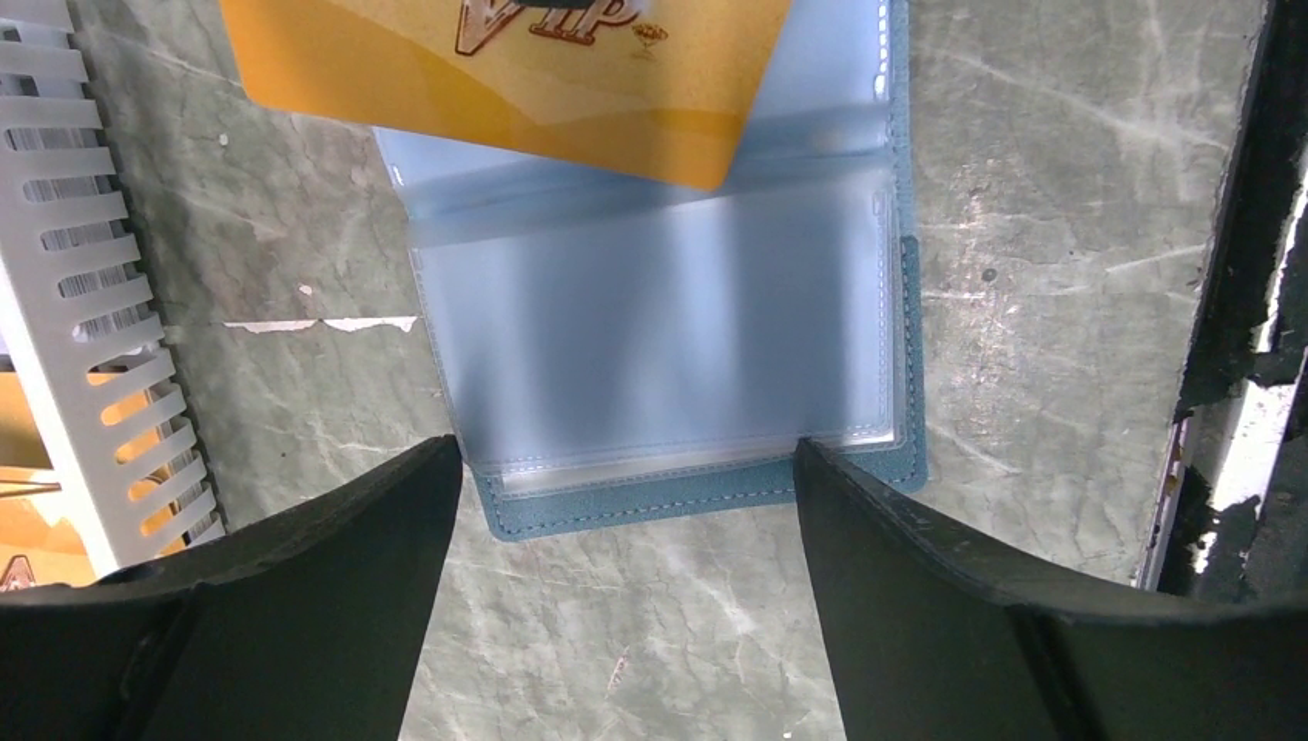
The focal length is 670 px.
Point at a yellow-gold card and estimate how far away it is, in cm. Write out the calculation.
Location: (611, 85)
Edge pixels: (249, 94), (753, 94)
Span in pixels = 753 - 249 = 504 px
True span ≈ 8.5 cm
Depth = focal length · true span / span in pixels = 670 · 8.5 / 504 = 11.3 cm
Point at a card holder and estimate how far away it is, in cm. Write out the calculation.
Location: (674, 324)
Edge pixels: (423, 299), (913, 237)
Span in pixels = √((913 - 423)² + (299 - 237)²) = 494 px
True span ≈ 10.2 cm
Depth = focal length · true span / span in pixels = 670 · 10.2 / 494 = 13.8 cm
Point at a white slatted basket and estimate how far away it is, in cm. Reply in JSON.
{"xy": [79, 323], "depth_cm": 13.8}
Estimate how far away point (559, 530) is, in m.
0.16
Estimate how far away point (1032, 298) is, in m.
0.14
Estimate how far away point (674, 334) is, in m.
0.14
